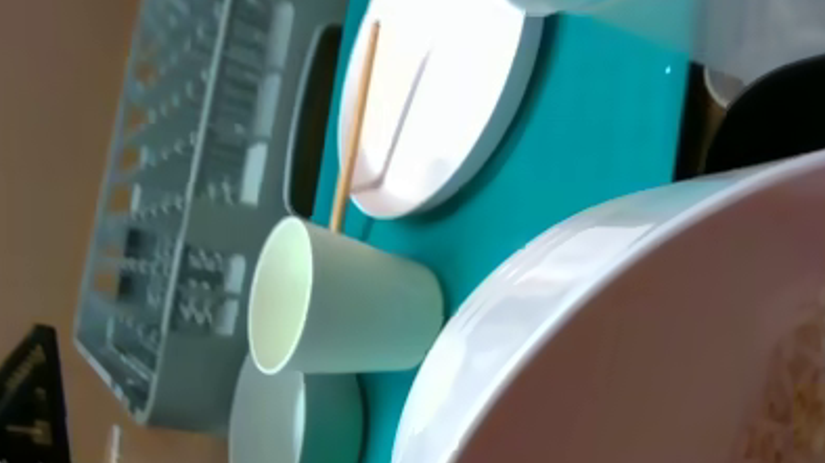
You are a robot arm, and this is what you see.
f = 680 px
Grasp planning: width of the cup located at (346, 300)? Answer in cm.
6.4 cm
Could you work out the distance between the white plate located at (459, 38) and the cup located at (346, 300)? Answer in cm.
17.3 cm
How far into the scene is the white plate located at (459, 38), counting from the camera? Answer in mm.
382 mm
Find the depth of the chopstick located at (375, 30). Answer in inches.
17.3 in
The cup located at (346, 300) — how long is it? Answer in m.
0.099 m
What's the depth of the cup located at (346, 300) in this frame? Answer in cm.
31.2 cm
